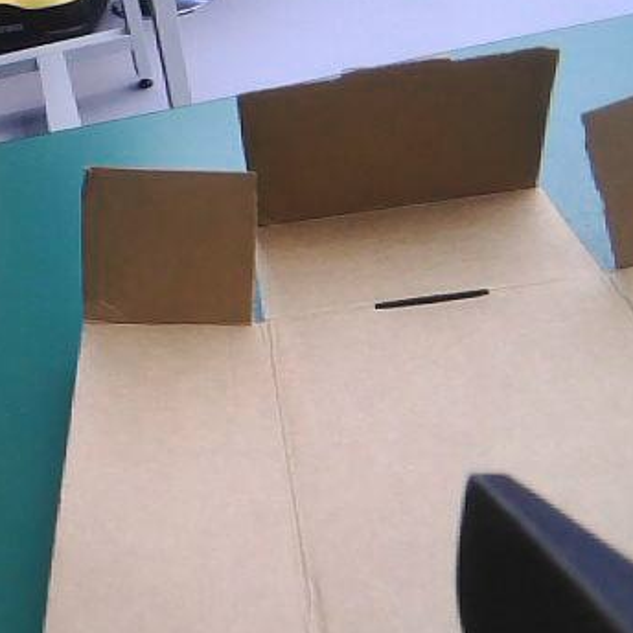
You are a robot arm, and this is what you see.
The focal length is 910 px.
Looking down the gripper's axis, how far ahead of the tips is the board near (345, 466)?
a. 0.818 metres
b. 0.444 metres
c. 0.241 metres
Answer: c. 0.241 metres
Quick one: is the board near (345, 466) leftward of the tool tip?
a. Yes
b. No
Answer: b. No
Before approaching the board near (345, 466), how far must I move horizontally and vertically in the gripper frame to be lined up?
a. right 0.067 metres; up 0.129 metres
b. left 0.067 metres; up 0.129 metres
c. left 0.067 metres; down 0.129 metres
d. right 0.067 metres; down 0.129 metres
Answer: d. right 0.067 metres; down 0.129 metres
